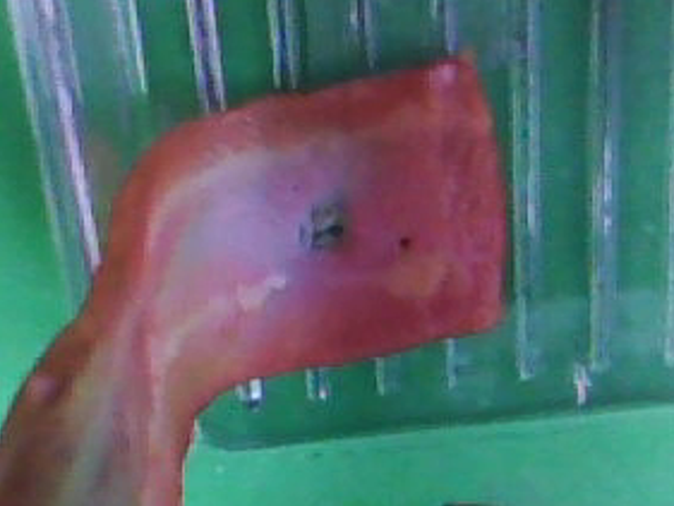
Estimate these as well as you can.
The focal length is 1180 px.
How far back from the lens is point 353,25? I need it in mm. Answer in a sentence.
The camera is 167 millimetres from point 353,25.
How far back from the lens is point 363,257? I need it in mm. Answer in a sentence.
The camera is 176 millimetres from point 363,257.
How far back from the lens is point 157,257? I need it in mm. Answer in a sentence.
The camera is 152 millimetres from point 157,257.
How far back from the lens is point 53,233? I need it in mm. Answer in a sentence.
The camera is 175 millimetres from point 53,233.
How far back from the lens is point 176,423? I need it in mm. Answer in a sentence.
The camera is 161 millimetres from point 176,423.
